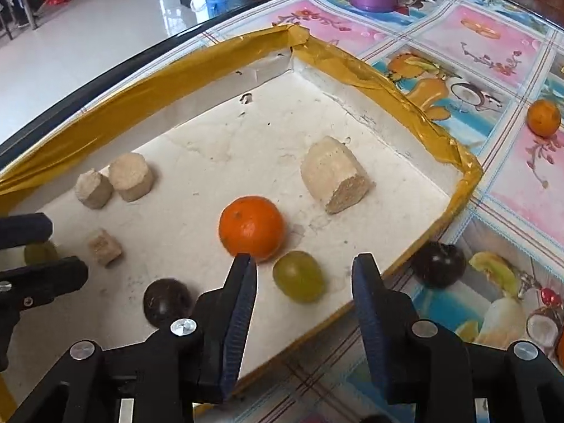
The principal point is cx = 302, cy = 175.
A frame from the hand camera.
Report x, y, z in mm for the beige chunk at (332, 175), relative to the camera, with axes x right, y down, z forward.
(17, 1, 183)
